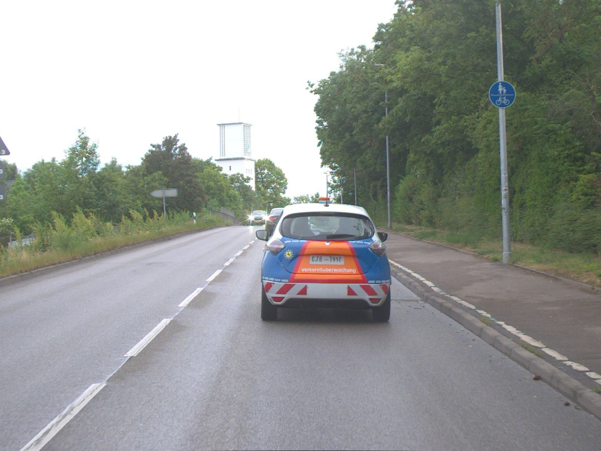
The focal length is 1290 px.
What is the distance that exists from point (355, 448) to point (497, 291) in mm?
13718

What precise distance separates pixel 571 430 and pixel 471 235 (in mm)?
35361

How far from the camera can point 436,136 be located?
2192 inches

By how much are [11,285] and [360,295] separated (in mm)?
9803

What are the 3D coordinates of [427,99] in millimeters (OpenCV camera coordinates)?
(5371, -5279, 54397)

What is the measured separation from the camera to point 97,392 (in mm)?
10515

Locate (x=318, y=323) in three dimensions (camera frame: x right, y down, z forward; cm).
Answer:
(24, 125, 1659)

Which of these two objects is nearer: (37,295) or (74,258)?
(37,295)

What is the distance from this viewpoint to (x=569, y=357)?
39.7 ft

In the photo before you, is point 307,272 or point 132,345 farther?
point 307,272

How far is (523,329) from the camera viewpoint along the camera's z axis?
48.9 ft

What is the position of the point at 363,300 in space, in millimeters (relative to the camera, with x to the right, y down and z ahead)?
(769, 922, 15861)

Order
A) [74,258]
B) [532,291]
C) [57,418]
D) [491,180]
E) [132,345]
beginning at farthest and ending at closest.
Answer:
1. [491,180]
2. [74,258]
3. [532,291]
4. [132,345]
5. [57,418]

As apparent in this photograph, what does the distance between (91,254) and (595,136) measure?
13.2 metres

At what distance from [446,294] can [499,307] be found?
3.42 m

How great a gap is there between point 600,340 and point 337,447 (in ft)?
19.6

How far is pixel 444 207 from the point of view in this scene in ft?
188

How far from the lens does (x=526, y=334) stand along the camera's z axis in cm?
1438

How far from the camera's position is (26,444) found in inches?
324

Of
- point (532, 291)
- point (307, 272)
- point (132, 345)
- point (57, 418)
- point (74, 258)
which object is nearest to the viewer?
point (57, 418)

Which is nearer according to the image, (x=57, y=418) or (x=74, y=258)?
(x=57, y=418)

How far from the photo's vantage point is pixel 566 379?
10878 millimetres

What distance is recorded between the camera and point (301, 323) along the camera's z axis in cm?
1664
